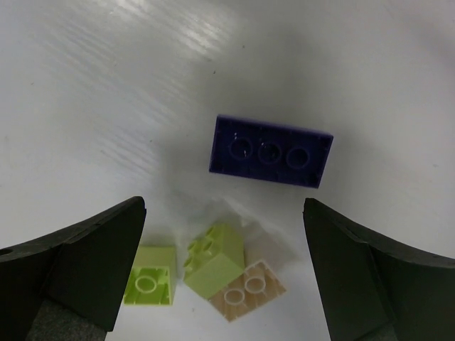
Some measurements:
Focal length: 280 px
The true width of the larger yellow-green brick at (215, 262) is 1.7 inches.
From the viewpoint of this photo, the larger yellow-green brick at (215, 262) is 6.1 inches away.
